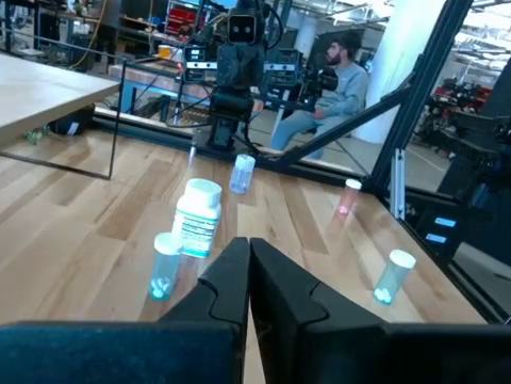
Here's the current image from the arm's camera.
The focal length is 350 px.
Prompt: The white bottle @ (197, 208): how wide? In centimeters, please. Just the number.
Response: 4.7

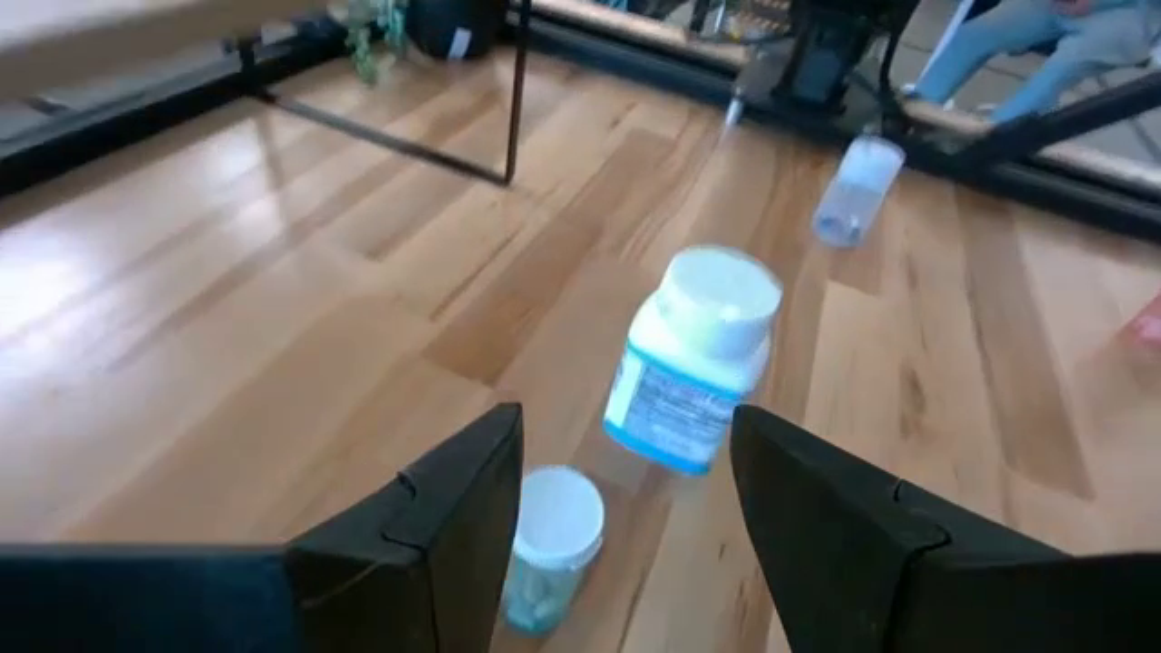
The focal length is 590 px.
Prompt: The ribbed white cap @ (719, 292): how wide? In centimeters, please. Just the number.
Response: 3.9

